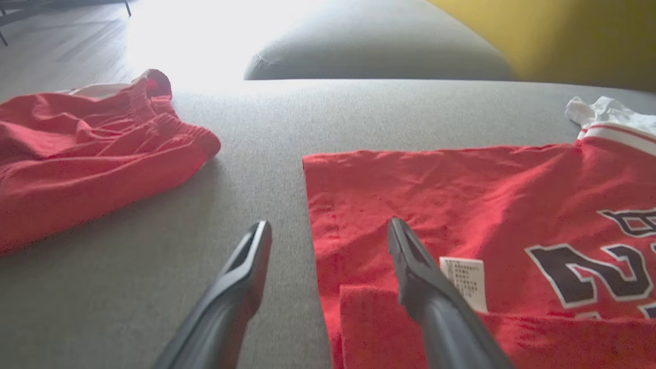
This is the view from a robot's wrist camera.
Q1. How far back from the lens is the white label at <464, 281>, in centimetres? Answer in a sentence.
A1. The white label at <464, 281> sits 17.1 cm from the camera.

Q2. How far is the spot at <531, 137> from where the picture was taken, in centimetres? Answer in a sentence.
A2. The spot at <531, 137> lies at roughly 29.5 cm from the camera.

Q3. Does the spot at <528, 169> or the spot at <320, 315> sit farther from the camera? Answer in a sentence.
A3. Looking at the spot at <528, 169> and the spot at <320, 315>, the one further back is the spot at <528, 169>.

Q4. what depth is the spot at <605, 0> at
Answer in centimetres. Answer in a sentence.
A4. The camera is separated from the spot at <605, 0> by 48.3 cm.

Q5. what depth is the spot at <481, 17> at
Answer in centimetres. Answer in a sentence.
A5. From the viewpoint of this photo, the spot at <481, 17> is 73.6 cm away.

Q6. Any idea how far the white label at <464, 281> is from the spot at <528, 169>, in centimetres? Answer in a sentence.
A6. The vector from the white label at <464, 281> to the spot at <528, 169> has a length of 13.5 cm.

